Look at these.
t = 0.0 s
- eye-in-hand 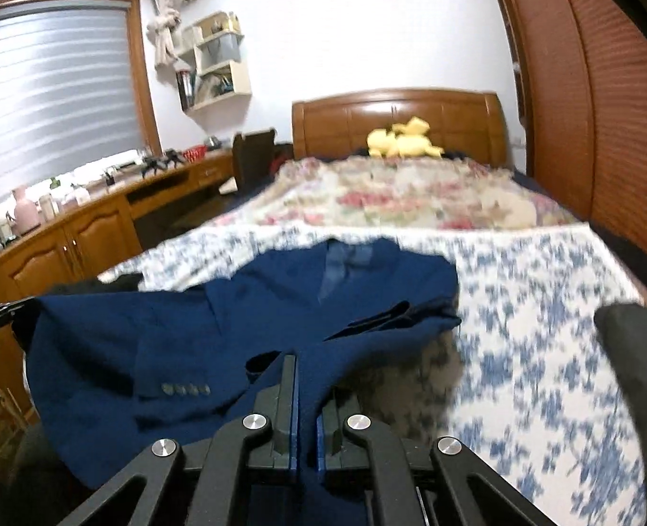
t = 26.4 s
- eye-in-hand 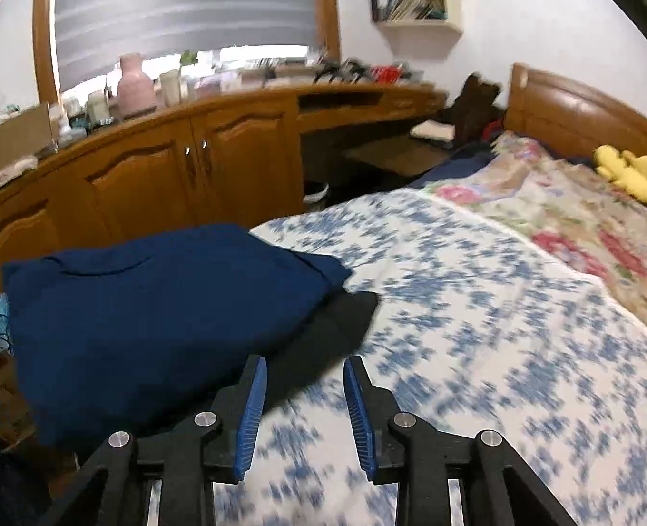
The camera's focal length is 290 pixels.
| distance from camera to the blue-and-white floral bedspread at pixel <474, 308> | 0.32 m. |
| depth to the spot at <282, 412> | 0.22 m. |
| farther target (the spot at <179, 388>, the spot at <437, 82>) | The spot at <437, 82>. |
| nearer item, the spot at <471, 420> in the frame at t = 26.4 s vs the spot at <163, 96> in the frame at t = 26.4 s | The spot at <471, 420> in the frame at t = 26.4 s. |
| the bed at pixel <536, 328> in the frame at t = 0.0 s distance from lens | 0.32 m. |
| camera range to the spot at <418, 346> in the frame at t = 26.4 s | 0.28 m. |
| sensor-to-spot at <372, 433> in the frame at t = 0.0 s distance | 0.07 m. |
